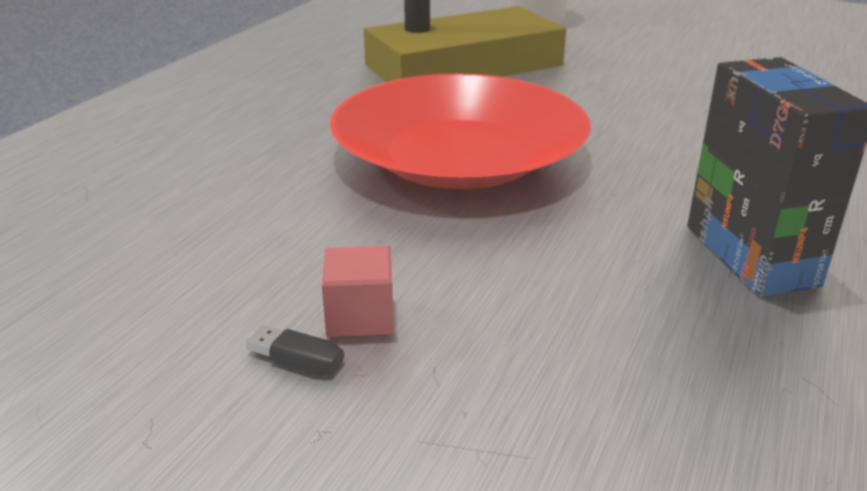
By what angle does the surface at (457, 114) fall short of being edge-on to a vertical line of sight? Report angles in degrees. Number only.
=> 63
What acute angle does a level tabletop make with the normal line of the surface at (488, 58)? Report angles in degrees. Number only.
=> 0
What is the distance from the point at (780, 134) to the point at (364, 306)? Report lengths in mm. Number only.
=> 183
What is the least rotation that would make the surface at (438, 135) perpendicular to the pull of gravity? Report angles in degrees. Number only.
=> 0
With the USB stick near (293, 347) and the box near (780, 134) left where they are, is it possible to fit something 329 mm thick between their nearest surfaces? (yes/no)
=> no
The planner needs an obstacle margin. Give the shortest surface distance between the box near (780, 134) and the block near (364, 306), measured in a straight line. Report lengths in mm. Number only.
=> 157
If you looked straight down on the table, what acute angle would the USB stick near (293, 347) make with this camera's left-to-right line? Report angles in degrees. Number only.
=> 24
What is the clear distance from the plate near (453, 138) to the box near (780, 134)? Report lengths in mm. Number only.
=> 67
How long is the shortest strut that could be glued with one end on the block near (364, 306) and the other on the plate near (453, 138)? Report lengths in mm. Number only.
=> 76
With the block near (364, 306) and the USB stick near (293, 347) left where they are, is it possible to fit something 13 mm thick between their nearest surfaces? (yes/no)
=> no
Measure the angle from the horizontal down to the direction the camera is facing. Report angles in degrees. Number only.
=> 32
